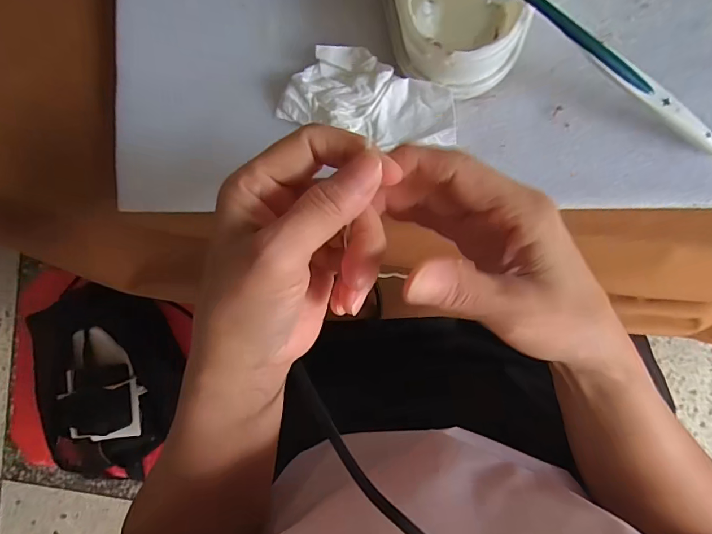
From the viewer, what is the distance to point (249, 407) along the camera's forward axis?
200mm

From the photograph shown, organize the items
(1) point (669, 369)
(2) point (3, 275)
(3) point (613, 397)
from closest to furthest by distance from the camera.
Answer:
(3) point (613, 397), (1) point (669, 369), (2) point (3, 275)

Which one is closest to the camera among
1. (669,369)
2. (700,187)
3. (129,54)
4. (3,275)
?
(700,187)

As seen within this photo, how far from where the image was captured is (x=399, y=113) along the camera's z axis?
0.882 ft

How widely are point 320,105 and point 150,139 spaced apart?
128mm

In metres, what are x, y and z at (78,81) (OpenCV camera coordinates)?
(-0.236, -0.158, 0.357)

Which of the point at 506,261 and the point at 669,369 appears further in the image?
the point at 669,369

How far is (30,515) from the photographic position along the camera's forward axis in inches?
43.59

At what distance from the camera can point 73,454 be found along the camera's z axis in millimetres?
502

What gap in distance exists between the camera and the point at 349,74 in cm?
27.5

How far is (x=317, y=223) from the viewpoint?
15.3cm

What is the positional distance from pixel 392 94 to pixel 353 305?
0.510ft

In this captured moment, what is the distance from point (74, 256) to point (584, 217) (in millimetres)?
445

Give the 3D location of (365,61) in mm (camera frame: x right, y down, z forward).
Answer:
(6, -131, 268)

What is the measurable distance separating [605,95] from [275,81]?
0.681 ft

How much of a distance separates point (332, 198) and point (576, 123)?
191 millimetres

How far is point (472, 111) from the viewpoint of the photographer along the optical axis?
0.880 feet

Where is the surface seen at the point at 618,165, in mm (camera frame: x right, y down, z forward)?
(162, -63, 258)

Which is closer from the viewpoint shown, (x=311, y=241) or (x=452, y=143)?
(x=311, y=241)

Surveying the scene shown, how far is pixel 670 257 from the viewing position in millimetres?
365

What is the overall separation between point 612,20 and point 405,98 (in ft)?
0.440

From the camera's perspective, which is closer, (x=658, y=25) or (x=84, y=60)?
(x=658, y=25)

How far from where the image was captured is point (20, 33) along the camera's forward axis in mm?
323
